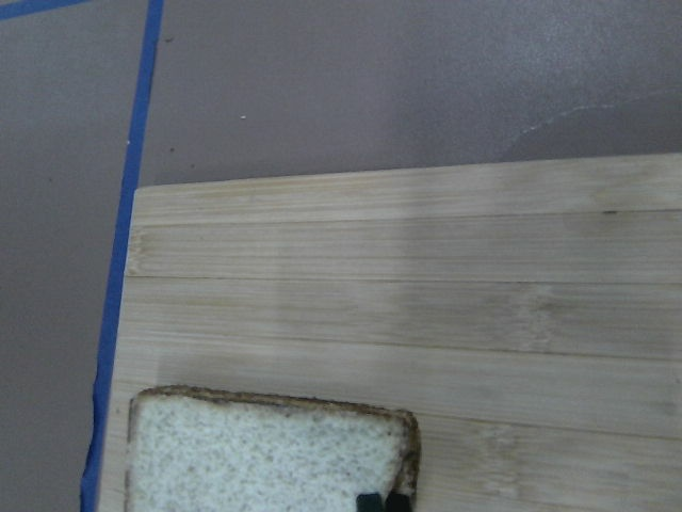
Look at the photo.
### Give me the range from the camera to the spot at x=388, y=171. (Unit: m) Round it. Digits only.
0.19

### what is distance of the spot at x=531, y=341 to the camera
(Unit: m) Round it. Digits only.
0.16

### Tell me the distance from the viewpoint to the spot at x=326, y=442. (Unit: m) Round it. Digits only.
0.16

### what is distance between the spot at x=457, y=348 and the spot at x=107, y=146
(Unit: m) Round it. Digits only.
0.21

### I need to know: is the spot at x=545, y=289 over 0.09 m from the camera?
yes

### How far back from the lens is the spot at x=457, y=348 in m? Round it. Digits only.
0.17

